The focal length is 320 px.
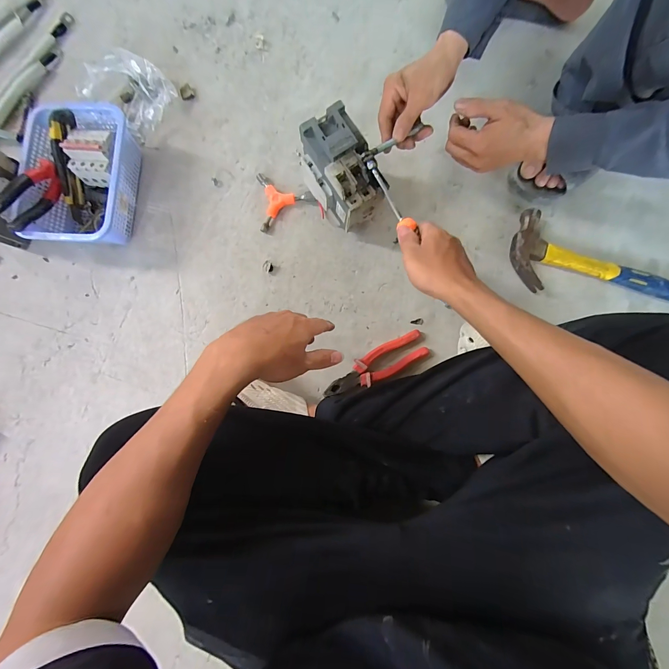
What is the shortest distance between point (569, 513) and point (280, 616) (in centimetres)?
28.9

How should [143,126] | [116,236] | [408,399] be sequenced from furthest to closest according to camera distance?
[143,126] → [116,236] → [408,399]

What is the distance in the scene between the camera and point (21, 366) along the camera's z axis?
54.8 cm

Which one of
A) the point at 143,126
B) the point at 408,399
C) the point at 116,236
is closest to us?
the point at 408,399

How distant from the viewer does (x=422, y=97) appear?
0.425 m

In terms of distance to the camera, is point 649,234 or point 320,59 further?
point 320,59

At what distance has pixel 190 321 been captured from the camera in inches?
21.68

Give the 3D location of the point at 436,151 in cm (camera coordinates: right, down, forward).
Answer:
(18.1, -32.6, 56.3)

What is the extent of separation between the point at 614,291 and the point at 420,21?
1.955 ft

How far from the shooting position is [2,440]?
530 mm

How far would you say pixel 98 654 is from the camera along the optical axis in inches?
8.14

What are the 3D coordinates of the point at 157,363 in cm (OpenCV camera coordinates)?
(-30.6, 5.1, 54.6)

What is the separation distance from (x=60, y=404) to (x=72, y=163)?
0.404 meters

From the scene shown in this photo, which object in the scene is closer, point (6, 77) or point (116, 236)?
point (116, 236)

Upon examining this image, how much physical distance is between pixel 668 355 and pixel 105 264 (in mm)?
765

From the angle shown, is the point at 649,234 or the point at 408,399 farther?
the point at 649,234

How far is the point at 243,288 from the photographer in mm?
553

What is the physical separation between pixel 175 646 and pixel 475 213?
852 millimetres

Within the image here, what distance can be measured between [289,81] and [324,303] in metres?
0.433

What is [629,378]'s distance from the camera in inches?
8.89

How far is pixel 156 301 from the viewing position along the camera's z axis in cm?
55.8

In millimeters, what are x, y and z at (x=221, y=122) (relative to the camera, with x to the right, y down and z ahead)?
(-214, -402, 598)

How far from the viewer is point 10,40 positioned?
0.611 m
